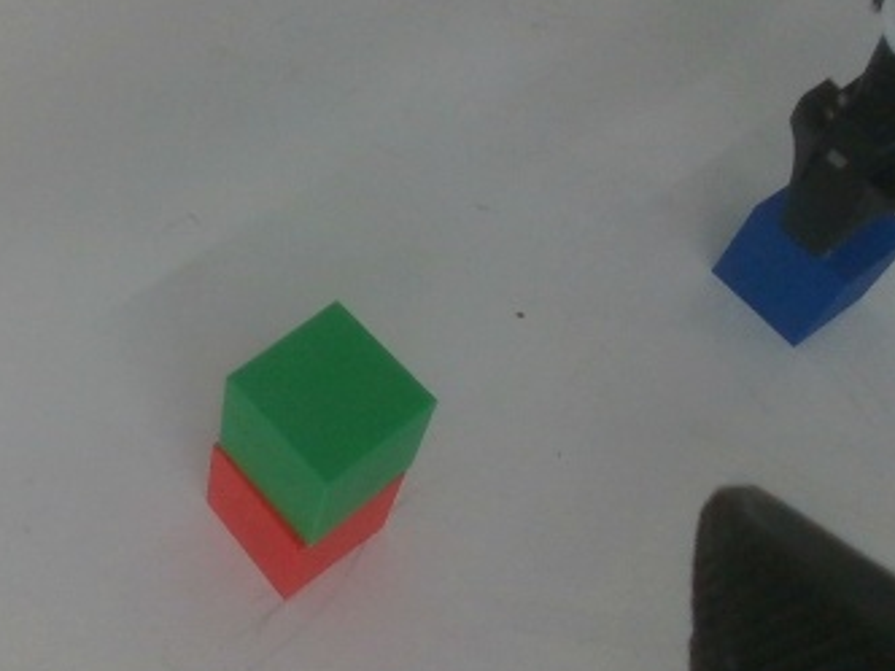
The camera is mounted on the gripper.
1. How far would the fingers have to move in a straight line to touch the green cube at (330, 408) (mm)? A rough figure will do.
about 273 mm
